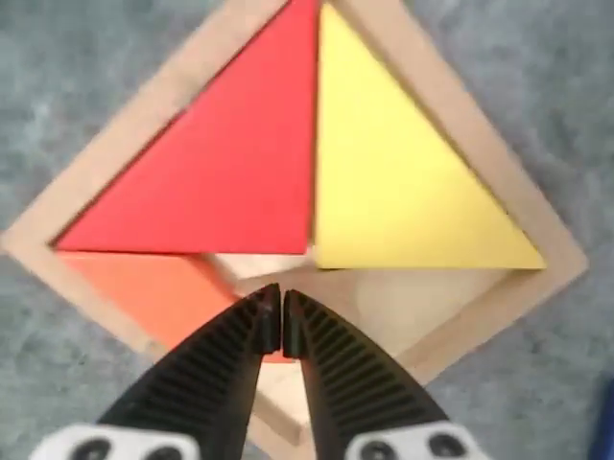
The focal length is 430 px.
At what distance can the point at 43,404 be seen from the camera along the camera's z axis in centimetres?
15.3

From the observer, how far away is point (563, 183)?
0.14m

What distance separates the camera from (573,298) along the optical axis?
0.15m

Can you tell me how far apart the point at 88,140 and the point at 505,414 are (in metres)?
0.17

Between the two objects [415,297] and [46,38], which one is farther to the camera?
[415,297]

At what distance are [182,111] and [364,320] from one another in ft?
0.28

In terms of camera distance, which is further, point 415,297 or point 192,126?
point 415,297

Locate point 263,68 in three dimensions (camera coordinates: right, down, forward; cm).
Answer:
(-1.0, -4.0, 11.0)

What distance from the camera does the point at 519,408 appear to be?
165mm

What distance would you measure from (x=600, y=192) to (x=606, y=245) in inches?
0.77

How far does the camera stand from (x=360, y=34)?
0.11 metres

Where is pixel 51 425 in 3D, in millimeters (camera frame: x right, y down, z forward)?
(-90, 72, 156)

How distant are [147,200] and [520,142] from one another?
4.33 inches

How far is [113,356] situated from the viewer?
0.485ft

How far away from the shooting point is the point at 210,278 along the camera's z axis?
131 millimetres

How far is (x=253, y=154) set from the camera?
4.59 inches

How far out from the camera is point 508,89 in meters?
0.13

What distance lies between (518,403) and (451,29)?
135 millimetres

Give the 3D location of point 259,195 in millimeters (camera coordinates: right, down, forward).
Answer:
(-12, -8, 120)

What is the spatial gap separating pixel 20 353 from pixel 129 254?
0.06 meters
